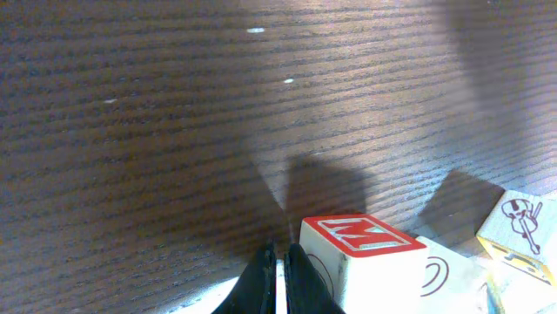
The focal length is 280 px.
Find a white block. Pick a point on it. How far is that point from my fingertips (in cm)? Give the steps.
Where the fingertips would meet: pixel (277, 257), depth ≈ 9.5 cm
White block: pixel (517, 234), depth ≈ 13.4 cm
Ahead = object depth − fingertip depth = 13.4 − 9.5 = 3.9 cm
Right of the fingertips ≈ 11.4 cm
Down from the fingertips ≈ 0.3 cm
Total distance = √(ahead² + right² + down²) = √(3.9² + 11.4² + 0.3²) = 12.1 cm
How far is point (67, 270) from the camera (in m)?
0.075
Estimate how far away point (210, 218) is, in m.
0.088
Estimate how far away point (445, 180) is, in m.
0.129
